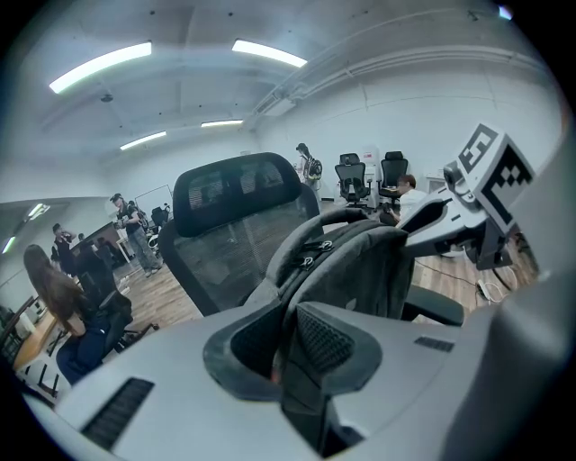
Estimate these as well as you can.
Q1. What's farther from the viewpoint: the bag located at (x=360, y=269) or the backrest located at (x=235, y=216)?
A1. the backrest

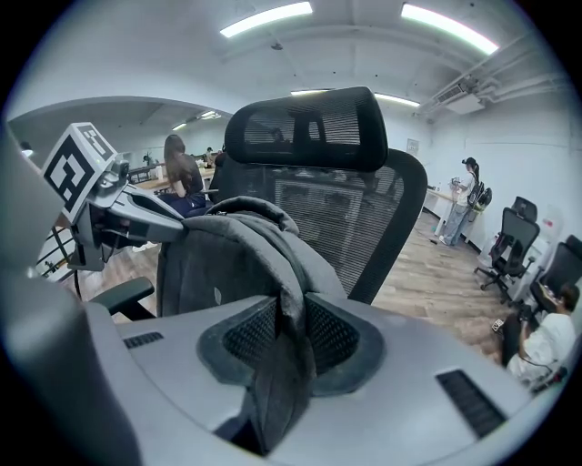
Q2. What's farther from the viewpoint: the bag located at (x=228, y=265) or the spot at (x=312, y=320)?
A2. the bag located at (x=228, y=265)

